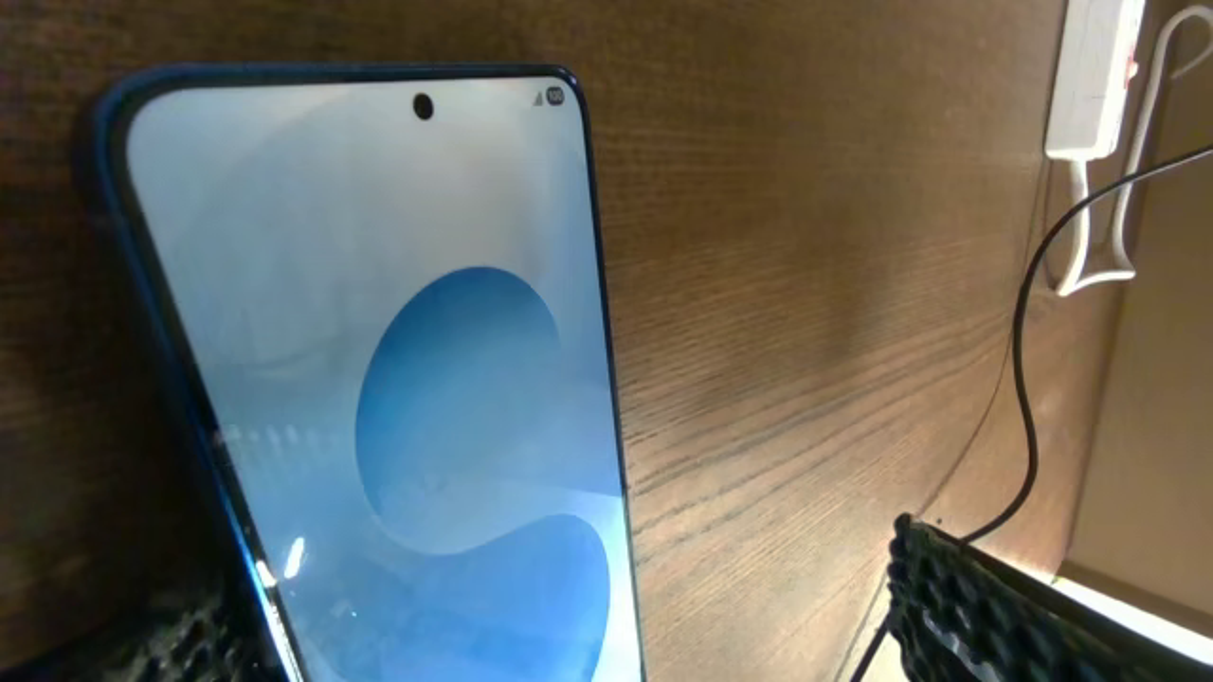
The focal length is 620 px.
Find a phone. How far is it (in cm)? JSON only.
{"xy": [347, 211], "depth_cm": 8.3}
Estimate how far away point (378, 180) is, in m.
0.086
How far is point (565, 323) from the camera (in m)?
0.114
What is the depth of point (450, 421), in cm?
9.9
